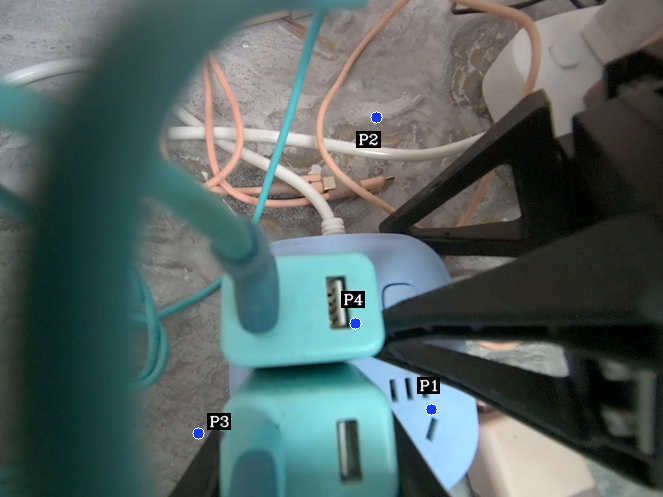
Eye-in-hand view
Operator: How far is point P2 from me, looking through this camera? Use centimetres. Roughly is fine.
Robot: Its depth is about 18 centimeters.
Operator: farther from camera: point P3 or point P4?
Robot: Point P3 is deeper.
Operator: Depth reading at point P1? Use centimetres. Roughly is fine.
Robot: Estimated at 11 centimeters.
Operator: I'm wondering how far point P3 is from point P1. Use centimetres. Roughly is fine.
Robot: 10 centimeters or so.
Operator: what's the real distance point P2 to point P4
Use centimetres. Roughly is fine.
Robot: About 15 centimeters apart.
